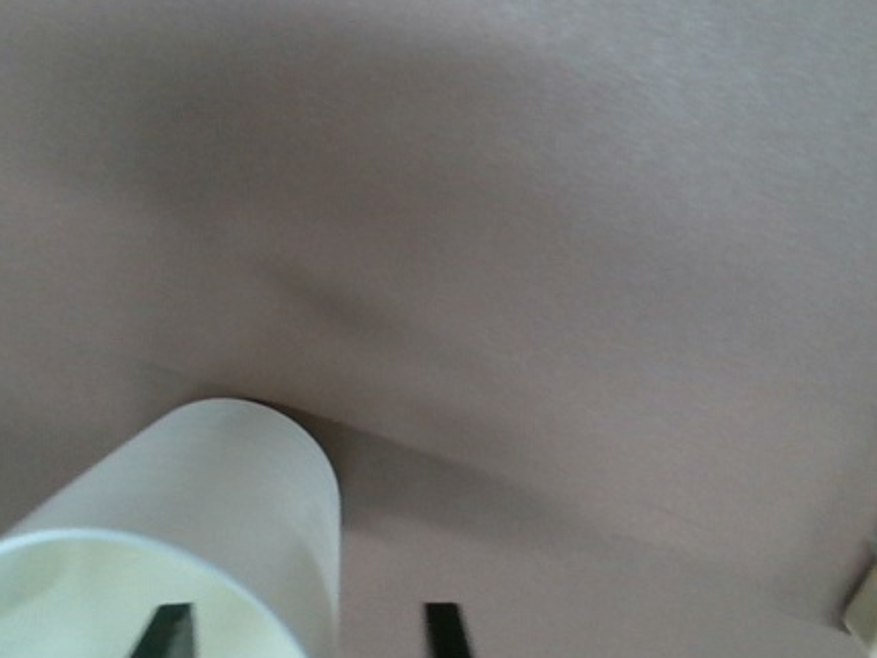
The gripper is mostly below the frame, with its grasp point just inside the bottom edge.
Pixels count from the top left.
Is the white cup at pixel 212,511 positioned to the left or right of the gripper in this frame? Left
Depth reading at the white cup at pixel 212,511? Approximately 14.5 cm
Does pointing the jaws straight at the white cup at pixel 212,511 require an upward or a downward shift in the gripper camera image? Up
